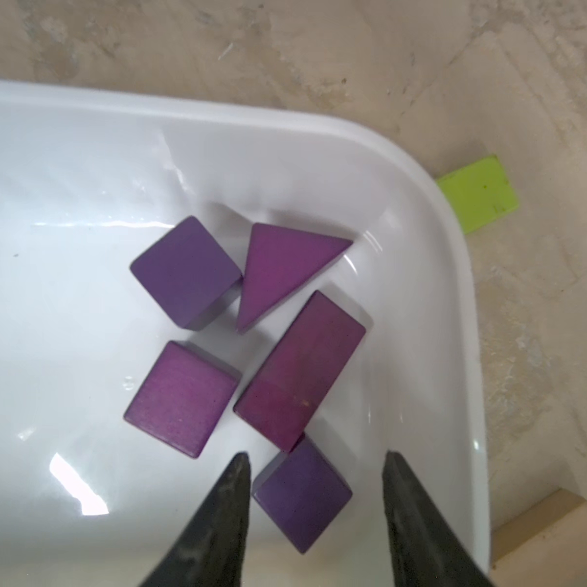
- Out of the lime block and the oblong brick, which one is the farther away?
Options: the lime block | the oblong brick
- the lime block
- Which one is closer to the lens, the storage bin or the wedge, in this image?
Options: the wedge | the storage bin
- the storage bin
- Would you mind estimating how wide the oblong brick is?
Options: 0.7 centimeters | 1.4 centimeters | 2.9 centimeters | 0.3 centimeters
- 2.9 centimeters
- depth of the small purple cube
Options: 4.8 centimeters | 8.0 centimeters | 22.4 centimeters | 13.4 centimeters
- 13.4 centimeters
